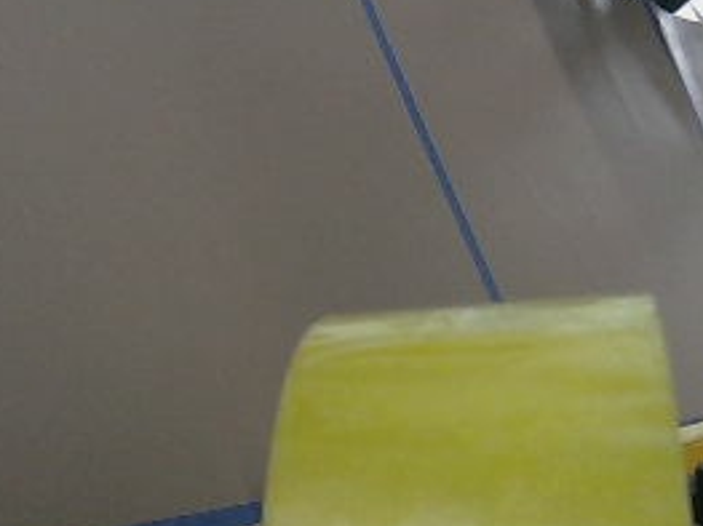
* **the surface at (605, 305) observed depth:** 0.234 m
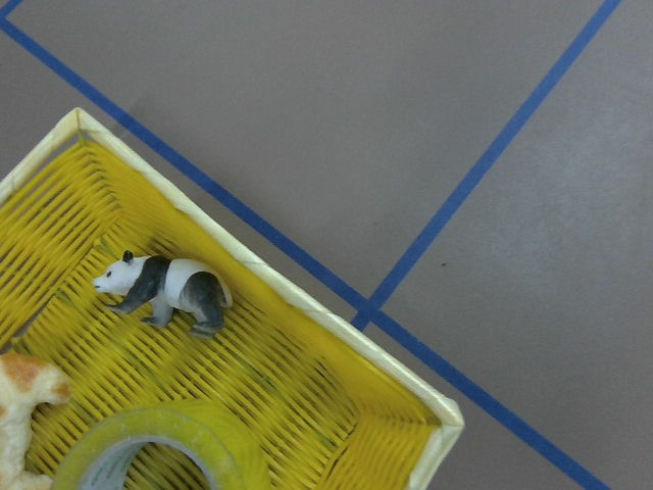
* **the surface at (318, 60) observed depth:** 0.363 m
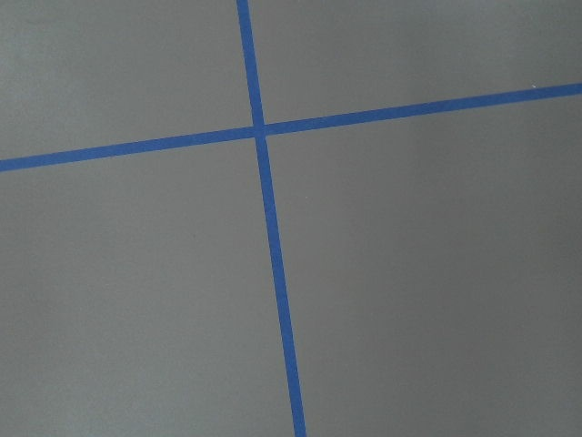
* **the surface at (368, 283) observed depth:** 0.380 m
